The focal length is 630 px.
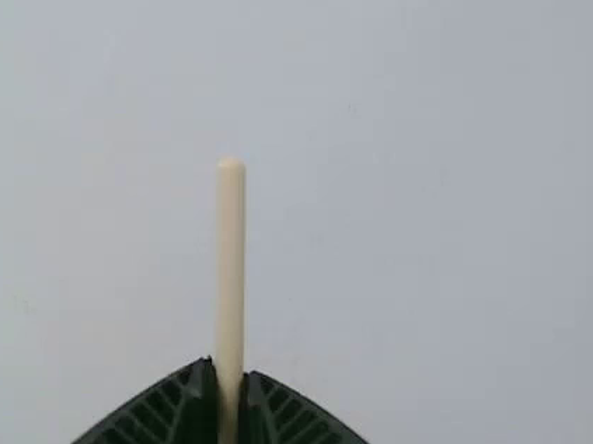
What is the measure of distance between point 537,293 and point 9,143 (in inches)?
13.01

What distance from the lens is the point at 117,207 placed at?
0.40m

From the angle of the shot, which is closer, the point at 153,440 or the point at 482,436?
the point at 153,440

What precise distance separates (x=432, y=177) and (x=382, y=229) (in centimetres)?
3.8

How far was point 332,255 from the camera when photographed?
1.172 feet

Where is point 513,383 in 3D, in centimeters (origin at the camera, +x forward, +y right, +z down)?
(33.5, 11.2, 8.3)

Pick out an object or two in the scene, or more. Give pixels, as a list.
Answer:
- single chopstick (229, 269)

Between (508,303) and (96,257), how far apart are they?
251 millimetres

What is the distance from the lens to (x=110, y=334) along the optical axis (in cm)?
41.8

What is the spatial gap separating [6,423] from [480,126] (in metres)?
0.39

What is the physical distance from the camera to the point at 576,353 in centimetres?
32.3

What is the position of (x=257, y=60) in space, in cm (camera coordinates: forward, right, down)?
(34.9, -2.1, -8.7)

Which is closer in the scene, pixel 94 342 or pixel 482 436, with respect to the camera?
pixel 482 436

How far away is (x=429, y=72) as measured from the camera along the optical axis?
32.3cm

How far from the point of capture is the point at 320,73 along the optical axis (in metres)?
0.34

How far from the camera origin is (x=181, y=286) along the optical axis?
0.39 m

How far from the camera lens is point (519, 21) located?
30.6cm
